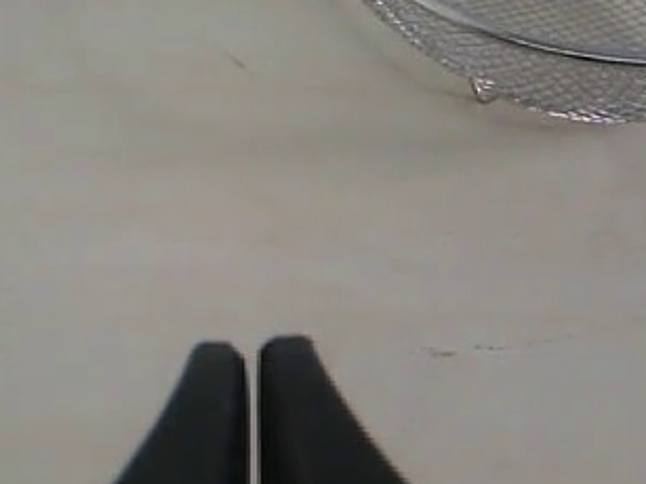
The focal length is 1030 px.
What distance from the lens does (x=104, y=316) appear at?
0.36 meters

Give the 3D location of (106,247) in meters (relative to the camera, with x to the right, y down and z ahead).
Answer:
(-0.082, 0.002, 0.390)

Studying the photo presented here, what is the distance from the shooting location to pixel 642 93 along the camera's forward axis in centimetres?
39.2

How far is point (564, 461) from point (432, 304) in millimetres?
72

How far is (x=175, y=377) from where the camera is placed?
34.6 cm

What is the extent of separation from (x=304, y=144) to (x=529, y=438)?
0.16 metres

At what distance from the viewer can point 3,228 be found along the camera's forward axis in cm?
39.6

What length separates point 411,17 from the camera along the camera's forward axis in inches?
16.92

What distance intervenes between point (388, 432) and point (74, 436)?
0.321 feet

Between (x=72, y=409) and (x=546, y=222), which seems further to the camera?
(x=546, y=222)

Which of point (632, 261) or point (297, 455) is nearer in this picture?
point (297, 455)

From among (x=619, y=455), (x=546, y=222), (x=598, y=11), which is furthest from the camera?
(x=598, y=11)

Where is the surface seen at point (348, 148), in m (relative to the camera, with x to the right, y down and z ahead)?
(0.011, -0.040, 0.439)

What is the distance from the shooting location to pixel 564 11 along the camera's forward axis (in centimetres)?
51.5

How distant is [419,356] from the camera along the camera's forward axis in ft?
1.17

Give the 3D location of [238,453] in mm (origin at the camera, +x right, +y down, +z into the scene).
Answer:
(-7, 18, 92)

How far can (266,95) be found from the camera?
46.5cm

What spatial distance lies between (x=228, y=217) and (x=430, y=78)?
0.431ft

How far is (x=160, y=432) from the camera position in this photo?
0.312ft

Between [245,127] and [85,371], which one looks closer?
[85,371]

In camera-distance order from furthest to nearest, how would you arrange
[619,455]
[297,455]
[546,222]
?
[546,222] → [619,455] → [297,455]

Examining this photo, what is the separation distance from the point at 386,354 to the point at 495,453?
4.9 centimetres

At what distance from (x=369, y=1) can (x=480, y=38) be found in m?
0.09
